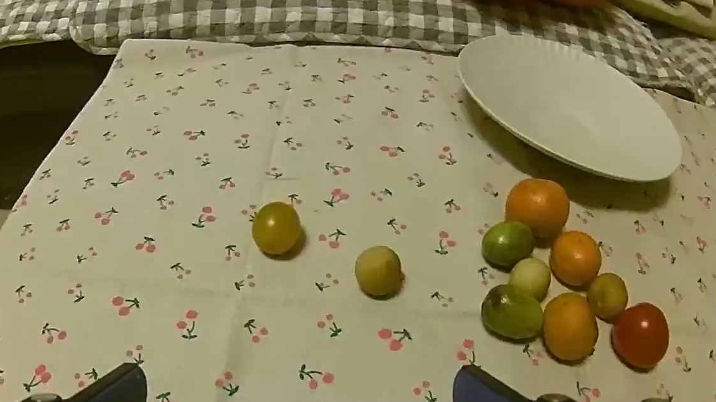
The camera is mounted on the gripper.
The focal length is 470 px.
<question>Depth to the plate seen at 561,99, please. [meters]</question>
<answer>0.380 m</answer>
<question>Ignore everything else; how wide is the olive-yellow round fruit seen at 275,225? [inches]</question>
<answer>1.1 in</answer>
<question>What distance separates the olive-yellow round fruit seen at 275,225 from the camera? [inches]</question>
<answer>10.5 in</answer>
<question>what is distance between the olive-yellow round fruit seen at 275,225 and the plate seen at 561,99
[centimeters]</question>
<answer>31.2 cm</answer>
